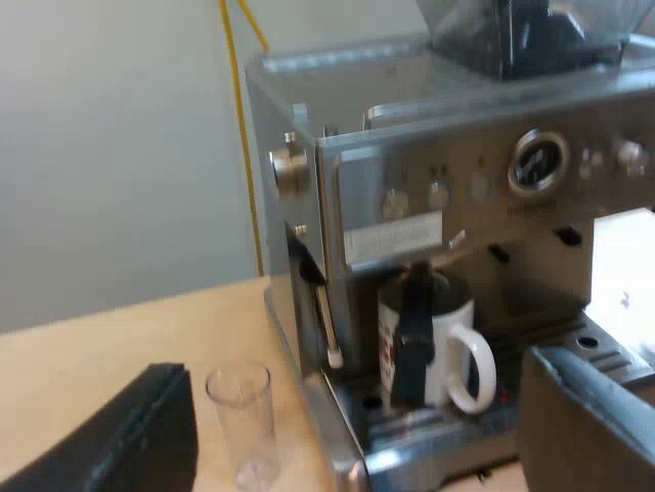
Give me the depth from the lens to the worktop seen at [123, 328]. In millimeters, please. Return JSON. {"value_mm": 751}
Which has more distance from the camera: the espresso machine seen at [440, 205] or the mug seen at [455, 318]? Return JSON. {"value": "mug"}
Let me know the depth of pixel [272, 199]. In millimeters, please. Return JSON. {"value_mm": 548}
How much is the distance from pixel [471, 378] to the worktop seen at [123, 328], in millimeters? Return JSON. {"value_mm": 424}
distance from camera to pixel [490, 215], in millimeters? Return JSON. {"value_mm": 422}
